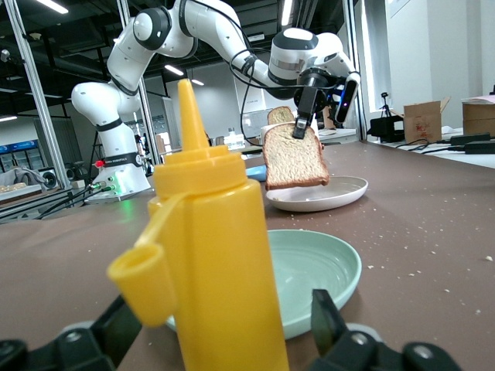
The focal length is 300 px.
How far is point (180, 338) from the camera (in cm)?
12.6
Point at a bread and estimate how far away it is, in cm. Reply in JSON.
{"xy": [295, 161], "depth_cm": 57.1}
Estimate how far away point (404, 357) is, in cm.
9.8
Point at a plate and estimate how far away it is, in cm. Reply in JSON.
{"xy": [312, 202], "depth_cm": 49.9}
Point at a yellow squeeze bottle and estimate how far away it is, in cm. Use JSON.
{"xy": [198, 267], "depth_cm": 10.9}
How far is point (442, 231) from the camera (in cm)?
36.1
